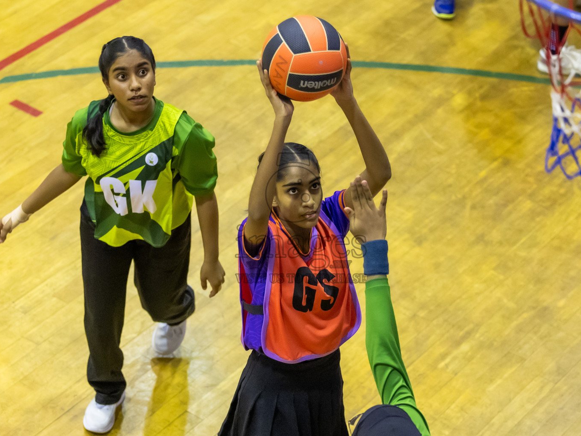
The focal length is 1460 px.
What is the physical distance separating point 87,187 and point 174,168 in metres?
0.40

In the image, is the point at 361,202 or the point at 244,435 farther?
the point at 244,435

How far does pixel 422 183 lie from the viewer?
29.7ft

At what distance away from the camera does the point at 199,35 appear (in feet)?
37.4

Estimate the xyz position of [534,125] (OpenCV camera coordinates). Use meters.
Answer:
(1.64, -0.62, 9.79)

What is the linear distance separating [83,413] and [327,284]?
2460mm

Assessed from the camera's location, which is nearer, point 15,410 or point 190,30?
point 15,410

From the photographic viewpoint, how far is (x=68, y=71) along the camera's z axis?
1077 centimetres

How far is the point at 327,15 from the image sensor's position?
11717mm

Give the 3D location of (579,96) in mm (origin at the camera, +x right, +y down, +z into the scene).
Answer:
(1556, -657, 7852)

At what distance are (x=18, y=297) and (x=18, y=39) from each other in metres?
4.15

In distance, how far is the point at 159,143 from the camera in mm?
5597

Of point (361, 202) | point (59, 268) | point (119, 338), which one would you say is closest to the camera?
point (361, 202)

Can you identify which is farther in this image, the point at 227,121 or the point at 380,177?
the point at 227,121

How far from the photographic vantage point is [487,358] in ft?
23.7

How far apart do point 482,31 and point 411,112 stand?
5.87 ft

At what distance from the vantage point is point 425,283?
794 cm

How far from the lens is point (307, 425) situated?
4.91m

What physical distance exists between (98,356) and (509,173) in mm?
3665

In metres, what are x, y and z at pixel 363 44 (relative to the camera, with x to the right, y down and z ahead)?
(0.56, -1.34, 11.24)

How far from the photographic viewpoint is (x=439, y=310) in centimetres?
767

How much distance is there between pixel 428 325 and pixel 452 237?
995 mm

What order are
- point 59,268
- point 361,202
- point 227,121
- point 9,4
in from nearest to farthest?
point 361,202
point 59,268
point 227,121
point 9,4
